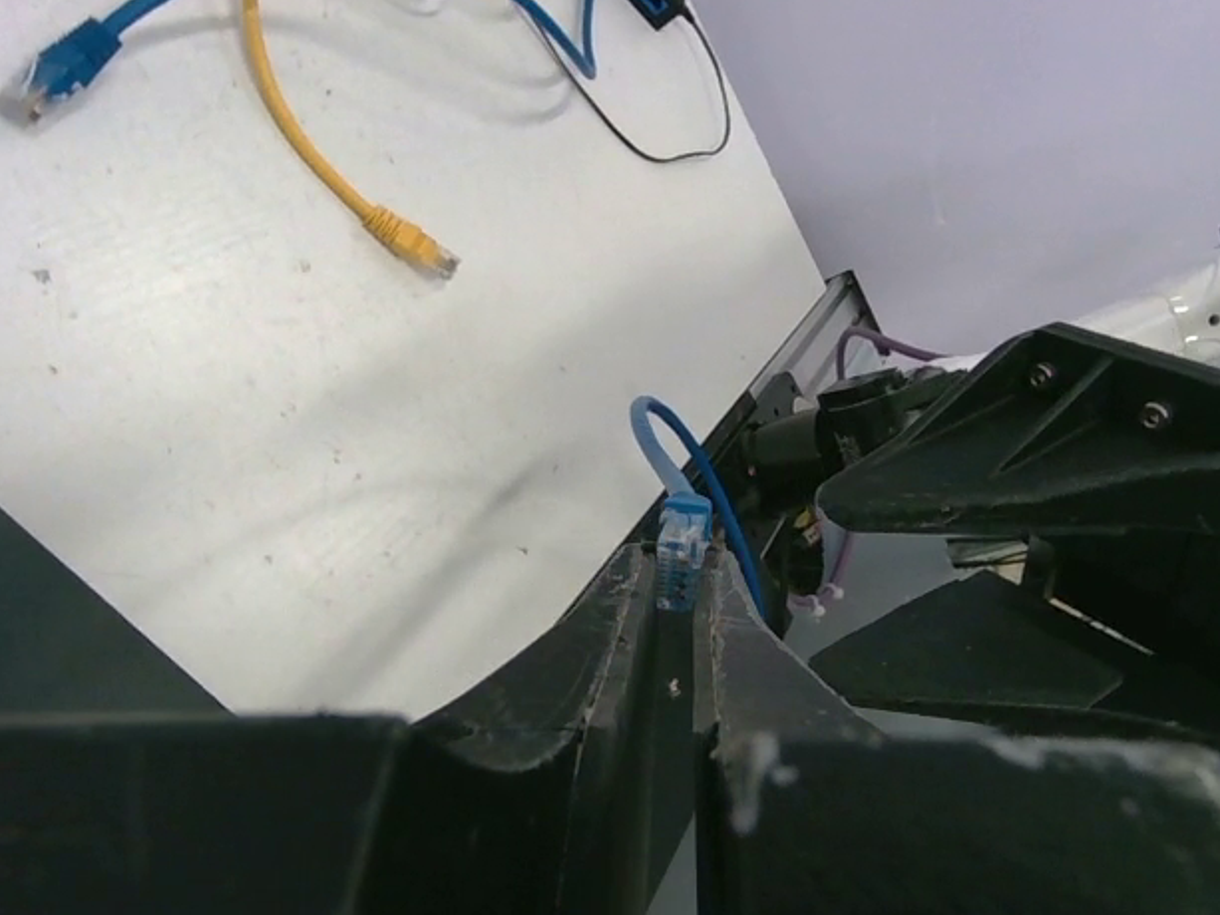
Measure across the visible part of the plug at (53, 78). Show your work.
Real size ≈ 4.2 cm
Edge pixels: (13, 119), (104, 28)
Apparent size = sqrt((104 - 13)^2 + (119 - 28)^2) = 129 px
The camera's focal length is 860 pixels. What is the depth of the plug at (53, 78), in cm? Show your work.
Depth = focal length * real size / apparent size = 860 * 4.2 / 129 = 28.0 cm
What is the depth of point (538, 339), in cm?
45.3
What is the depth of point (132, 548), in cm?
27.4
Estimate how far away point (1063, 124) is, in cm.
68.6
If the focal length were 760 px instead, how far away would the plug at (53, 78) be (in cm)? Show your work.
Depth = focal length * real size / apparent size = 760 * 4.2 / 129 = 24.7 cm
